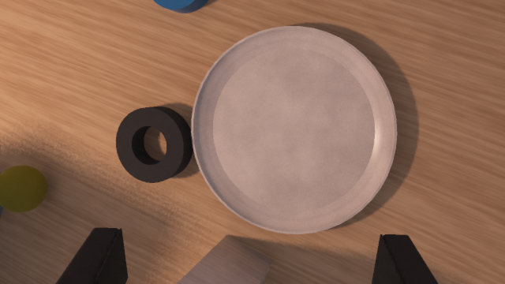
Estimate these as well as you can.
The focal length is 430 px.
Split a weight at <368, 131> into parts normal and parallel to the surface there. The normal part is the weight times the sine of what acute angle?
90°
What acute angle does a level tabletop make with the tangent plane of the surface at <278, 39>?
32°
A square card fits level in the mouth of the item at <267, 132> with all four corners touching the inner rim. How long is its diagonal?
6.0 inches
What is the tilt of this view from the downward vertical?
18°
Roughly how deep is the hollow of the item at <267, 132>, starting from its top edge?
0.4 inches
